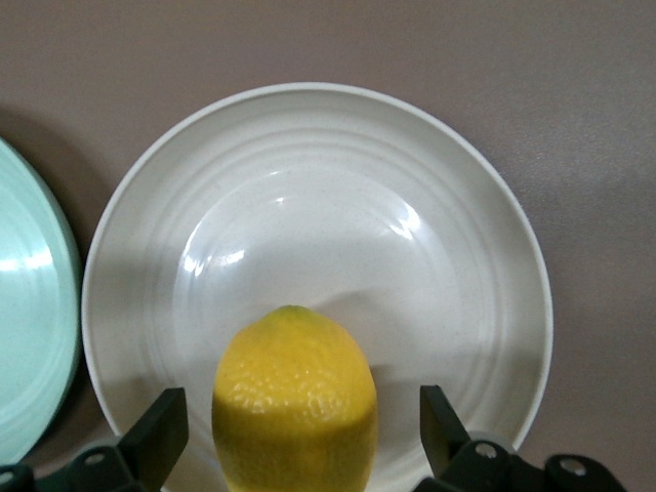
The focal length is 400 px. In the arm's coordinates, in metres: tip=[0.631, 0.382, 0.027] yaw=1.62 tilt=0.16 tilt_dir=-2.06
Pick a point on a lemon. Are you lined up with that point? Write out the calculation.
Lemon: at (294, 409)
Spot straight below the gripper: (304, 392)
Gap right in the picture: about 0.006 m (measured parallel to the ground, though from here the point appears left of the landing spot)
Gap up in the picture: about 0.012 m (measured parallel to the ground, though from here the point appears below the landing spot)
Picture right, in the arm's axes = (cos(yaw), sin(yaw)) = (cos(1.62), sin(1.62)) = (-0.049, 0.999)
Picture up, in the arm's axes = (-sin(yaw), cos(yaw)) = (-0.999, -0.049)
Move = gap right * picture right + gap up * picture up = 0.006 * (-0.049, 0.999) + 0.012 * (-0.999, -0.049) = (-0.012, 0.005) m
Target = tip + move = (0.631, 0.382) + (-0.012, 0.005) = (0.619, 0.387) m
Distance to move = sqrt((-0.012)^2 + 0.005^2) = 0.013 m
Lined up (within 0.02 m)? 0.013 < 0.02, so yes
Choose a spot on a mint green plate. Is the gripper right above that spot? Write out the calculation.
Mint green plate: at (39, 258)
Spot straight below the gripper: (304, 392)
Gap right in the picture: about -0.136 m
Gap up in the picture: about 0.055 m
Picture right, in the arm's axes = (cos(yaw), sin(yaw)) = (cos(1.62), sin(1.62)) = (-0.049, 0.999)
Picture up, in the arm's axes = (-sin(yaw), cos(yaw)) = (-0.999, -0.049)
Move = gap right * picture right + gap up * picture up = -0.136 * (-0.049, 0.999) + 0.055 * (-0.999, -0.049) = (-0.048, -0.139) m
Target = tip + move = (0.631, 0.382) + (-0.048, -0.139) = (0.583, 0.243) m
Distance to move = sqrt((-0.048)^2 + (-0.139)^2) = 0.147 m
Lined up (within 0.02 m)? 0.147 >= 0.02, so no
